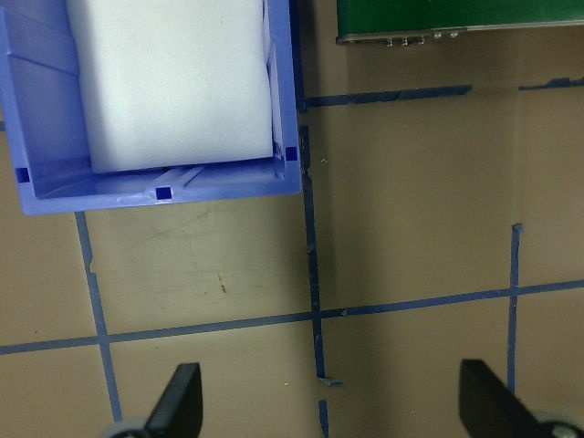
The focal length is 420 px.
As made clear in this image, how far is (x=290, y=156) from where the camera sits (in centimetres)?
30.5

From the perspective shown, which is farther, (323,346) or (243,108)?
(323,346)

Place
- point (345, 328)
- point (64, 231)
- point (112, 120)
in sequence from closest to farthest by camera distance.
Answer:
1. point (112, 120)
2. point (64, 231)
3. point (345, 328)

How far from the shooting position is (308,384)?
500 millimetres

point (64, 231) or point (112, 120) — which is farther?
point (64, 231)

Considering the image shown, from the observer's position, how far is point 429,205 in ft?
1.52

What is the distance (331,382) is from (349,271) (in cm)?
14.0

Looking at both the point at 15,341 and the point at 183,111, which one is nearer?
the point at 183,111

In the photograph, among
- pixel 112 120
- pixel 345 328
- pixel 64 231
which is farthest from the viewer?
pixel 345 328

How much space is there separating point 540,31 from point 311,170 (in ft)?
0.90

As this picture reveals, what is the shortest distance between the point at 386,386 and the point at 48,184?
41.8 cm

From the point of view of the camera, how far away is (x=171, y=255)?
0.45m

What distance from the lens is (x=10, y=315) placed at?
45.3 centimetres

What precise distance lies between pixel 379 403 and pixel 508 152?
1.077ft

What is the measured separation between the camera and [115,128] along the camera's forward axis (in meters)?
0.38

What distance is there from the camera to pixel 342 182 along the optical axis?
450 mm

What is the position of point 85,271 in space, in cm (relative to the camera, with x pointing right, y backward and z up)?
(-22.4, -44.9, -5.5)

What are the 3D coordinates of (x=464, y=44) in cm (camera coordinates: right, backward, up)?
(17.1, -43.0, 17.9)

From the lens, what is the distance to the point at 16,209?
429mm

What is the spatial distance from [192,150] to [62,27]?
0.471ft

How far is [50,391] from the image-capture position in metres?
0.47

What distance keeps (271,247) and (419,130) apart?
200 mm

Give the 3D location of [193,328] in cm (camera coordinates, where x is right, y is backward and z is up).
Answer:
(-11.4, -47.3, -12.3)
